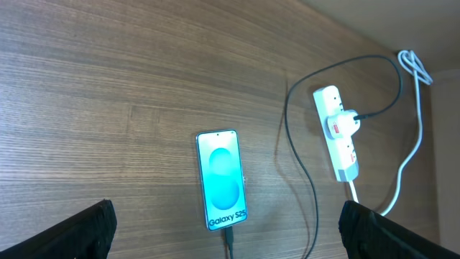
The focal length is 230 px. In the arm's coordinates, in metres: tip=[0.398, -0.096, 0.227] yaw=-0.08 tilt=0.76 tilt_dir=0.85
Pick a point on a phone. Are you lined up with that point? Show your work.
Phone: at (219, 158)
Going straight down, the gripper lands at: (137, 176)
Offset right in the image ≈ 0.117 m
Offset up in the image ≈ 0.024 m
Image right, in the arm's axes = (cos(yaw), sin(yaw)) = (cos(-0.08), sin(-0.08)) = (0.997, -0.080)
Image up, in the arm's axes = (-sin(yaw), cos(yaw)) = (0.080, 0.997)
Move = offset right × image right + offset up × image up = 0.117 × (0.997, -0.080) + 0.024 × (0.080, 0.997) = (0.119, 0.015) m
New position = tip + move = (0.398, -0.096) + (0.119, 0.015) = (0.517, -0.081) m
Length of the move = √(0.119² + 0.015²) = 0.120 m
Lined up (within 0.02 m)? 0.120 ≥ 0.02, so no
